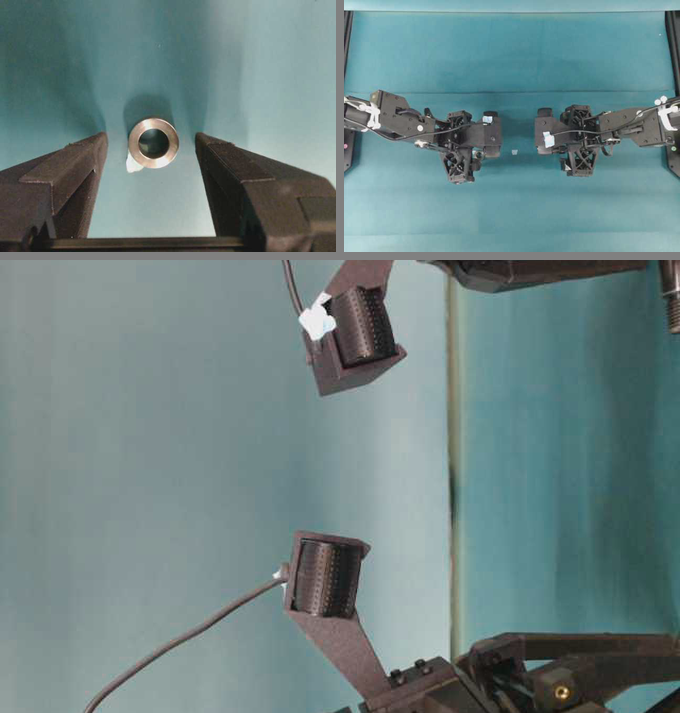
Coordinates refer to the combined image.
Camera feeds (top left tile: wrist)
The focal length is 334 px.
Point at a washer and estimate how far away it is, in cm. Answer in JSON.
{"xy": [154, 143], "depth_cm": 16.3}
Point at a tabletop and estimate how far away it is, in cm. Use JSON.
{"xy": [273, 78], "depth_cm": 15.9}
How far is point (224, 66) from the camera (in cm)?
15.7
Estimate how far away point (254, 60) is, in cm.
15.8
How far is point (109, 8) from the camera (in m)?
0.151
